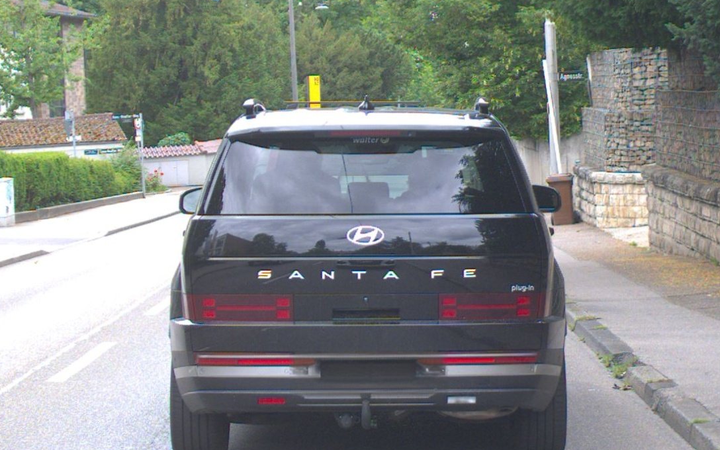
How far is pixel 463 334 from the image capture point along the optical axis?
989 cm

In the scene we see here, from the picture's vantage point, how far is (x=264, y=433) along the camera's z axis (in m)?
10.6

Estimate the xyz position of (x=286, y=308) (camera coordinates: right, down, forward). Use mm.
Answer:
(-315, 359, 9809)

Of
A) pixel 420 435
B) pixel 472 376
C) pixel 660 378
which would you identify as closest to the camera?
pixel 472 376

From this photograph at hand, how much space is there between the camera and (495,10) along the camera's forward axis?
50647 mm

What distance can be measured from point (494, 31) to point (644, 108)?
1921cm

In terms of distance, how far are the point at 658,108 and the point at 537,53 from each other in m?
13.8

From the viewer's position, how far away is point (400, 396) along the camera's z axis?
993 cm

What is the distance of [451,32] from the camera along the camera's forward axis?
52.7m

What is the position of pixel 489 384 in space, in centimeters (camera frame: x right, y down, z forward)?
(56, 69, 988)

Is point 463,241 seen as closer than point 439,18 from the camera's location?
Yes

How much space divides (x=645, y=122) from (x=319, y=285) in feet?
90.8

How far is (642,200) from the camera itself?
36.9m

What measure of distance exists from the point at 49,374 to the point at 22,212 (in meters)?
35.0

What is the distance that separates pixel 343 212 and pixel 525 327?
2196 mm

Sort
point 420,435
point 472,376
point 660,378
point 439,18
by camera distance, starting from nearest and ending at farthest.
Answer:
point 472,376
point 420,435
point 660,378
point 439,18

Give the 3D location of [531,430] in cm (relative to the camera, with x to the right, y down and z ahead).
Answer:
(79, 93, 1038)

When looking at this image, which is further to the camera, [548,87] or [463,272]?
[548,87]

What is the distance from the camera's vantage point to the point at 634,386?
14.7m

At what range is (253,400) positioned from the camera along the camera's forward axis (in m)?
9.92

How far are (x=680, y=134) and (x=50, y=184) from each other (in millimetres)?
31792

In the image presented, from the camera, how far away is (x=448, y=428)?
9.93 m

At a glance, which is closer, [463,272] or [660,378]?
[463,272]
